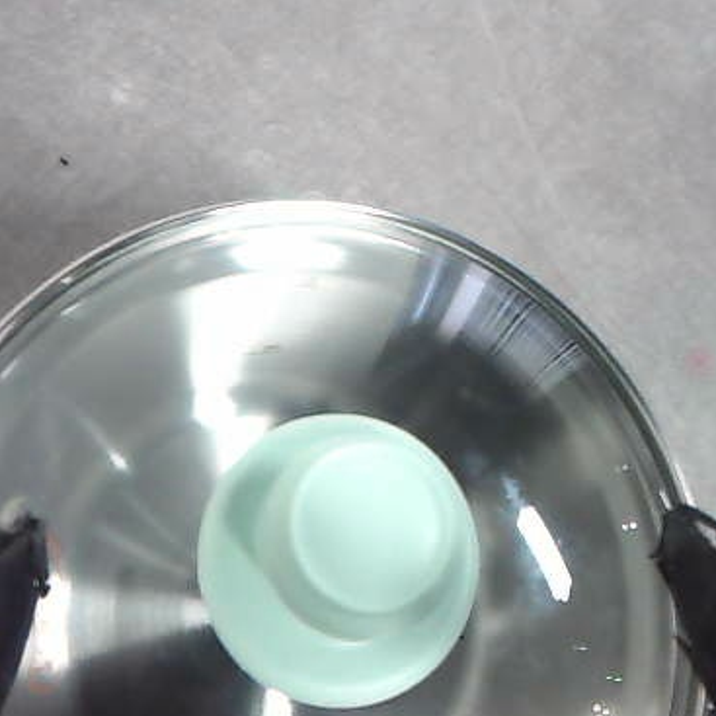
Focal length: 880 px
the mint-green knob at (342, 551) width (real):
47 millimeters.
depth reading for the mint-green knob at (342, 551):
133 millimeters.
